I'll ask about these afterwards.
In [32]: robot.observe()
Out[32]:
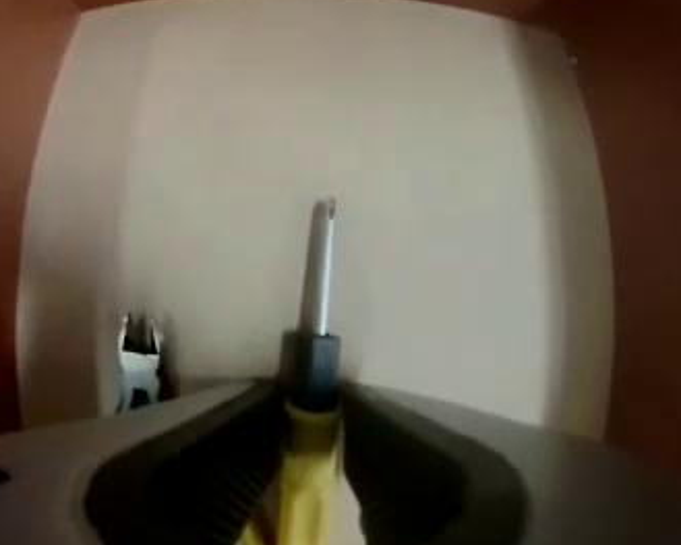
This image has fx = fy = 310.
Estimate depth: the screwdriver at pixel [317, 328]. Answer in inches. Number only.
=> 4.3
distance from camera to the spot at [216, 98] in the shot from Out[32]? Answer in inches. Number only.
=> 4.5
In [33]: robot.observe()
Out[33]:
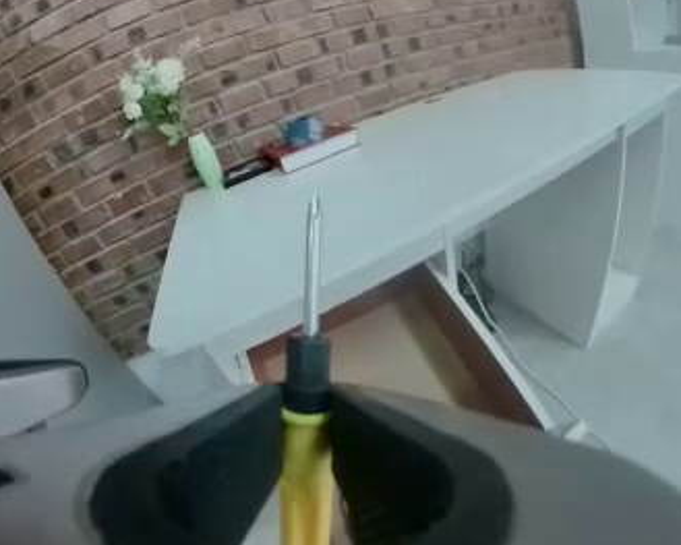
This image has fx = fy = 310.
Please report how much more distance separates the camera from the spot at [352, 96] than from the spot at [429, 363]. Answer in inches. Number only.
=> 12.3
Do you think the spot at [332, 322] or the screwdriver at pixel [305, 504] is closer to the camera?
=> screwdriver at pixel [305, 504]
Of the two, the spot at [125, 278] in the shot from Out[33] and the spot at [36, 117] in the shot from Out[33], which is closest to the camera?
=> spot at [36, 117] in the shot from Out[33]
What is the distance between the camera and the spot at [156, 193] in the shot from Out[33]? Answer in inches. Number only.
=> 26.6
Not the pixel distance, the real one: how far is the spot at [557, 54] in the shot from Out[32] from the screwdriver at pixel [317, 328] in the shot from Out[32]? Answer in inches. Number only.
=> 7.2
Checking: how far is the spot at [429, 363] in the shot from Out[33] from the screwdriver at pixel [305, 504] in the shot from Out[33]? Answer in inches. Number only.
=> 15.1
